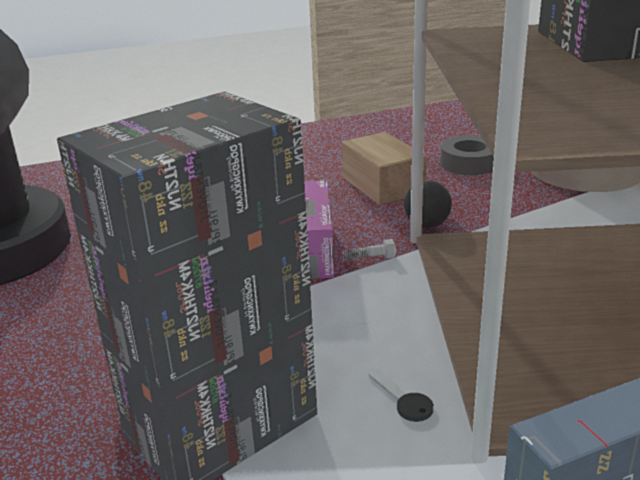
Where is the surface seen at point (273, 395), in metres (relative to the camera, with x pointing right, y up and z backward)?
(-0.025, -0.082, -0.390)

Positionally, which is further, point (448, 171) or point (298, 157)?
point (448, 171)

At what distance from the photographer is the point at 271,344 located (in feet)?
1.231

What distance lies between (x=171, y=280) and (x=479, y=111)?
0.169 metres

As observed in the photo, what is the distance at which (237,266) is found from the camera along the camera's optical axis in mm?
342

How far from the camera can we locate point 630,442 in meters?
0.306

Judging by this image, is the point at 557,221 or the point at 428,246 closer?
the point at 428,246

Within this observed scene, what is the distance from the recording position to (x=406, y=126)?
0.834 metres

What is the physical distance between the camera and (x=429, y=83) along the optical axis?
2.125 m

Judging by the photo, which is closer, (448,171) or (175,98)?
(448,171)

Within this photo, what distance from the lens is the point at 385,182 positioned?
2.135ft

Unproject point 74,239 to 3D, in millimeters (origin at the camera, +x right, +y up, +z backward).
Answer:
(-209, 0, -628)

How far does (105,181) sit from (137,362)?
0.095m

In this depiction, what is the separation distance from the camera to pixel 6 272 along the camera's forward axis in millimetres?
561

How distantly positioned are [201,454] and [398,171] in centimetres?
35.3

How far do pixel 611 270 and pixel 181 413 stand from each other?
1.107 feet

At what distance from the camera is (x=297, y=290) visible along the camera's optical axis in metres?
0.374
